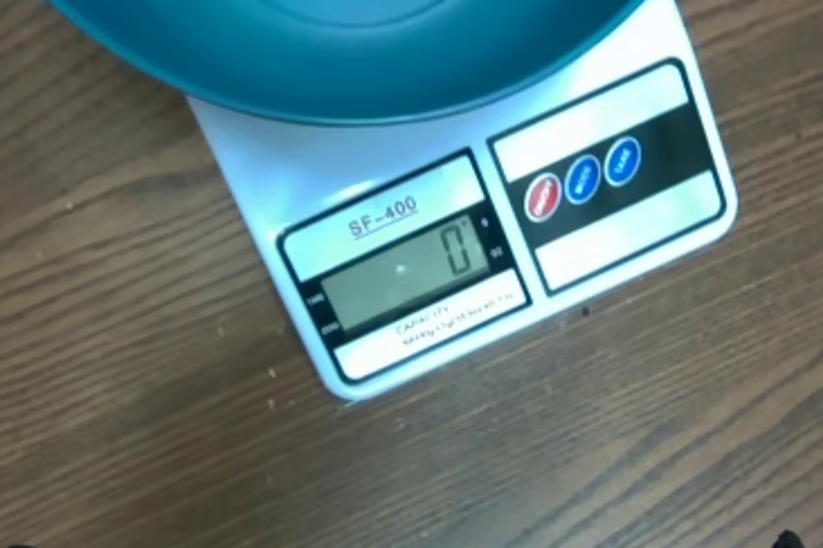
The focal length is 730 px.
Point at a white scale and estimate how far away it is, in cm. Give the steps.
Location: (448, 225)
Endpoints: (262, 254), (711, 114)
Size in pixels = √((711 - 262)² + (254 - 114)²) = 470 px
Real size ≈ 15.1 cm
Distance from the camera = focal length · real size / size in pixels = 730 · 15.1 / 470 = 23.5 cm
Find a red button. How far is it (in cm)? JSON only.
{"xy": [543, 194], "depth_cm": 23.5}
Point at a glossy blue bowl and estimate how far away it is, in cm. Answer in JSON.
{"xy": [345, 25], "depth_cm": 20.6}
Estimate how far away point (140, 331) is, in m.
0.248
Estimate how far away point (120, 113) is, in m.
0.240
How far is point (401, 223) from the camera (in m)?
0.231
